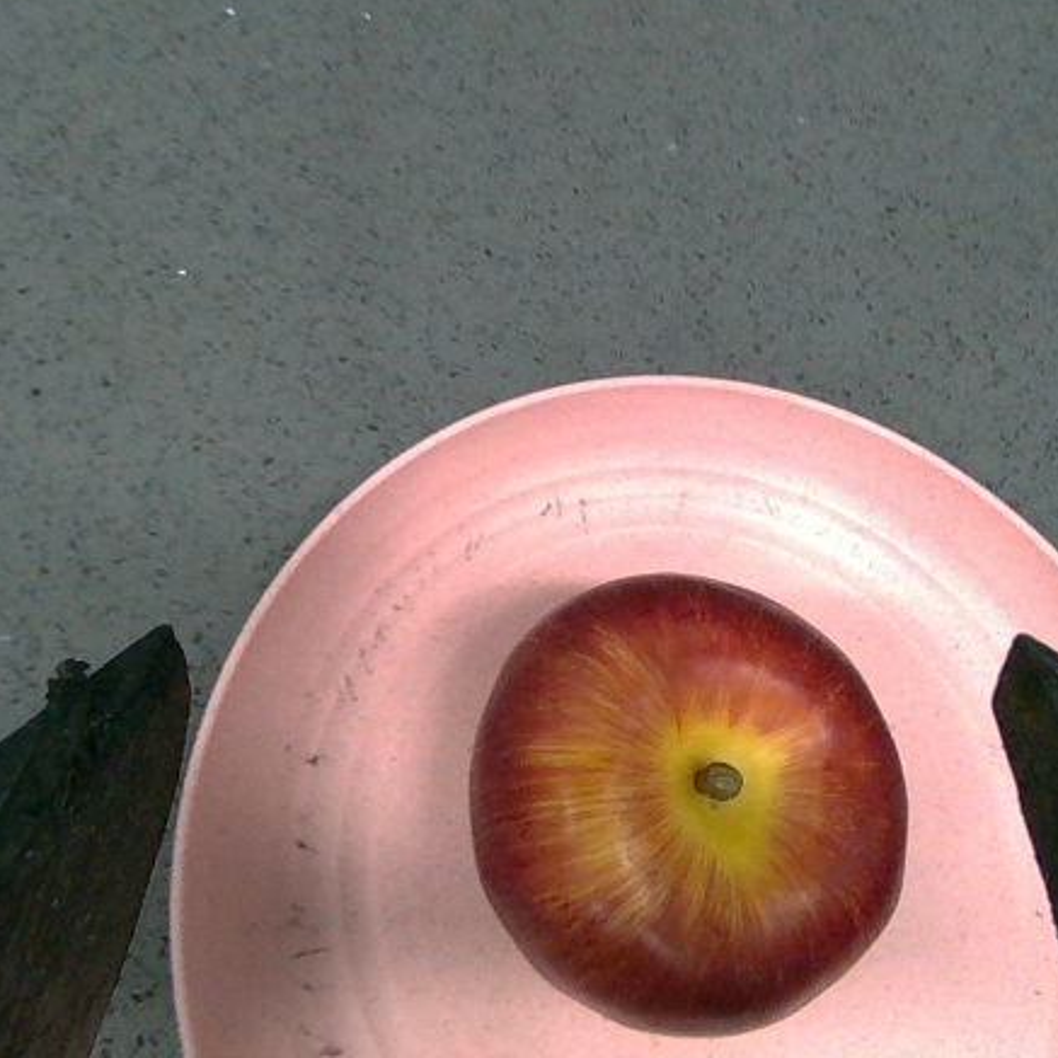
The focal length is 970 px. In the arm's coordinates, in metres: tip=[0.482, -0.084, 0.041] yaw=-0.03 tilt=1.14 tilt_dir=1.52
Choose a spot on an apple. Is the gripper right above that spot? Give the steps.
Apple: at (688, 797)
Spot straight below the gripper: (522, 842)
Gap right in the picture ≈ 0.026 m
Gap up in the picture ≈ 0.006 m
Picture right, in the arm's axes = (cos(yaw), sin(yaw)) = (cos(-0.03), sin(-0.03)) = (1.000, -0.030)
Picture up, in the arm's axes = (-sin(yaw), cos(yaw)) = (0.030, 1.000)
Move = gap right · picture right + gap up · picture up = 0.026 · (1.000, -0.030) + 0.006 · (0.030, 1.000) = (0.026, 0.005) m
New position = tip + move = (0.482, -0.084) + (0.026, 0.005) = (0.508, -0.079) m
Length of the move = √(0.026² + 0.005²) = 0.026 m
Lined up (within 0.02 m)? 0.026 ≥ 0.02, so no
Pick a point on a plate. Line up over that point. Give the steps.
Plate: at (395, 698)
Spot straight below the gripper: (522, 842)
Gap right in the picture ≈ -0.023 m
Gap up in the picture ≈ 0.045 m
Picture right, in the arm's axes = (cos(yaw), sin(yaw)) = (cos(-0.03), sin(-0.03)) = (1.000, -0.030)
Picture up, in the arm's axes = (-sin(yaw), cos(yaw)) = (0.030, 1.000)
Move = gap right · picture right + gap up · picture up = -0.023 · (1.000, -0.030) + 0.045 · (0.030, 1.000) = (-0.022, 0.046) m
New position = tip + move = (0.482, -0.084) + (-0.022, 0.046) = (0.460, -0.038) m
Length of the move = √((-0.022)² + 0.046²) = 0.051 m
Already lined up (within 0.02 m)? 0.051 ≥ 0.02, so no
